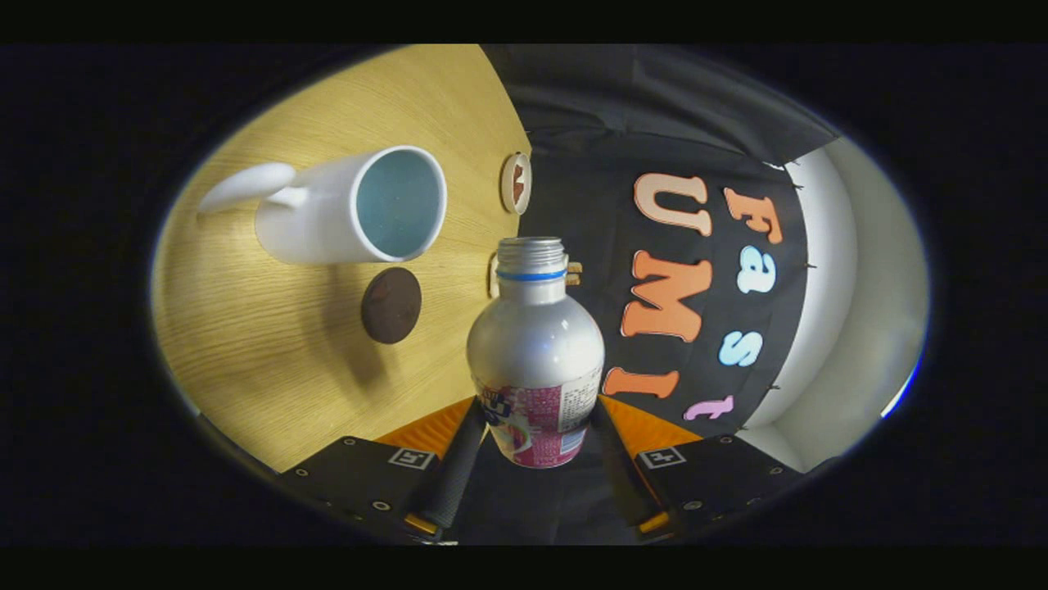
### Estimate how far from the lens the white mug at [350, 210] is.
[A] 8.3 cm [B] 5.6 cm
A

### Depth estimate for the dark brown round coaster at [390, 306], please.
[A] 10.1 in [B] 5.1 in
A

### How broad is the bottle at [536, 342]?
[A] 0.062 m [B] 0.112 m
A

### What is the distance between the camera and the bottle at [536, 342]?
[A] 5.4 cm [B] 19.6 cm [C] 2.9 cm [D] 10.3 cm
D

